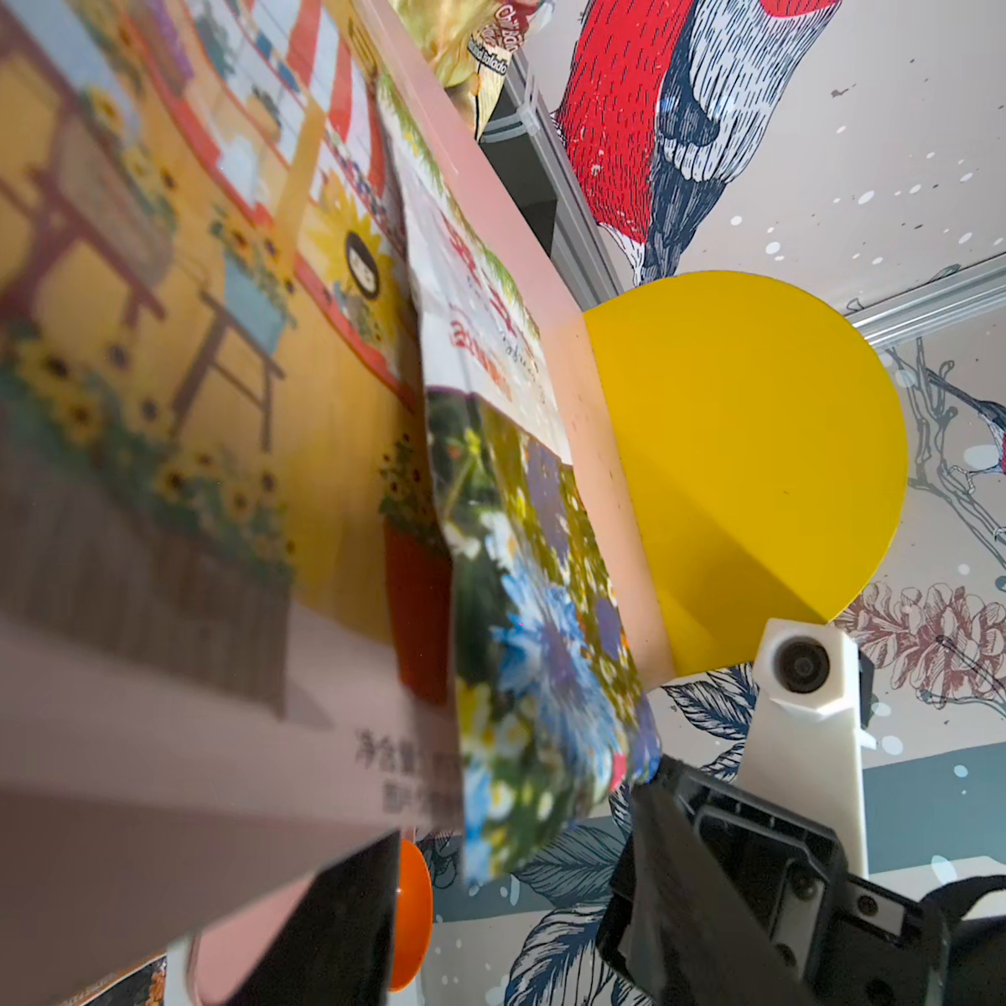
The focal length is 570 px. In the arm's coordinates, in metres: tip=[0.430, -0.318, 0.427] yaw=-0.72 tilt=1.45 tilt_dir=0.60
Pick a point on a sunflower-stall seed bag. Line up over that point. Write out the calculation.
Sunflower-stall seed bag: at (117, 350)
Where the gripper would land: (520, 811)
Error right in the image ≈ -0.085 m
Error up in the image ≈ 0.007 m
Image right, in the arm's axes = (cos(yaw), sin(yaw)) = (cos(-0.72), sin(-0.72)) = (0.752, -0.659)
Image up, in the arm's axes = (-sin(yaw), cos(yaw)) = (0.659, 0.752)
Move = error right × image right + error up × image up = -0.085 × (0.752, -0.659) + 0.007 × (0.659, 0.752) = (-0.059, 0.061) m
Goal = tip + move = (0.430, -0.318) + (-0.059, 0.061) = (0.371, -0.257) m
Length of the move = √((-0.059)² + 0.061²) = 0.085 m
Already lined up (within 0.02 m)? 0.085 ≥ 0.02, so no
